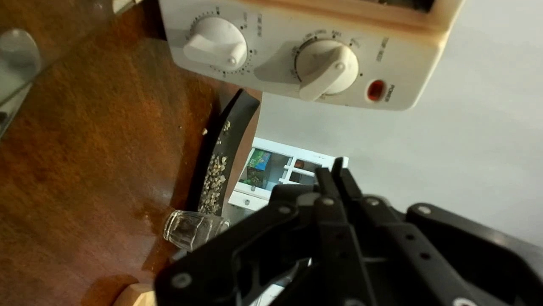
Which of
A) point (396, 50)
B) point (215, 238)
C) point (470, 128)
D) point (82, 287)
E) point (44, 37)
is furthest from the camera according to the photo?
point (470, 128)

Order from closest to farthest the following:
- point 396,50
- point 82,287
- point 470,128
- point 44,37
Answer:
1. point 44,37
2. point 396,50
3. point 82,287
4. point 470,128

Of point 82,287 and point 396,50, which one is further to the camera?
point 82,287

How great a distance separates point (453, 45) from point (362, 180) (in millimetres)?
1296

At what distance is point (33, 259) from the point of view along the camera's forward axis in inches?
7.56

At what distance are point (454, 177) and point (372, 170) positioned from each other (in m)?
0.567

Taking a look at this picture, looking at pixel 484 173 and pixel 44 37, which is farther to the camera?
pixel 484 173

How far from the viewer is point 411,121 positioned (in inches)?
79.57

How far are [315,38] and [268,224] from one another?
0.131 metres

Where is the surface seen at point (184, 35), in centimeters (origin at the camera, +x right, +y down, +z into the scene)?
(-6.3, -8.4, 22.1)

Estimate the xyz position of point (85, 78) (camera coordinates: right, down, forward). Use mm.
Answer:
(-117, -47, 194)

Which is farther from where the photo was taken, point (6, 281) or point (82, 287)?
point (82, 287)

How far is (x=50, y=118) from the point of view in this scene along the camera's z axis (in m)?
0.177

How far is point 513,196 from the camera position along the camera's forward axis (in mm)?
2183

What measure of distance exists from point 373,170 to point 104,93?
8.027 feet

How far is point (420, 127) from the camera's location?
2.031 m

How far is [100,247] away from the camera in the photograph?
25.3 centimetres

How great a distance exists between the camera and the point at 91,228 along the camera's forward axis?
0.237m

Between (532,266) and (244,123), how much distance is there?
0.413 meters

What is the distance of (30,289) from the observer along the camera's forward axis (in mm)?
196

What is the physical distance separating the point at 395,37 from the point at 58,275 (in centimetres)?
26.9

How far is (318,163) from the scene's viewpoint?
2.529m

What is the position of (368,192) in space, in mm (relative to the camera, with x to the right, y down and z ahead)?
(822, 336, 2719)
